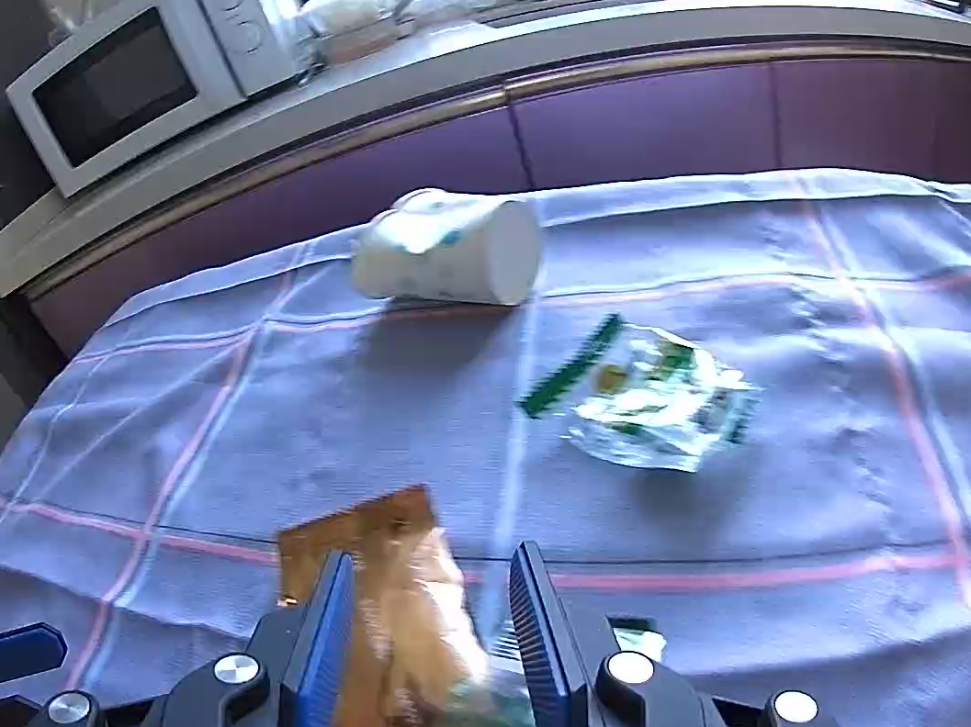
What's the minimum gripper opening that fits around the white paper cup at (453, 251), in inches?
Roughly 3.8 inches
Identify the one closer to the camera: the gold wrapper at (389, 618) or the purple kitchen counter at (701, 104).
The gold wrapper
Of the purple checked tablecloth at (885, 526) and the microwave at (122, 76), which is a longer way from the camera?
The microwave
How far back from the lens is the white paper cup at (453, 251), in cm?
Roughly 25.7 centimetres
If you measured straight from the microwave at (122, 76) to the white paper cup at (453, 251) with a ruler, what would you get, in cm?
Roughly 76.3 centimetres
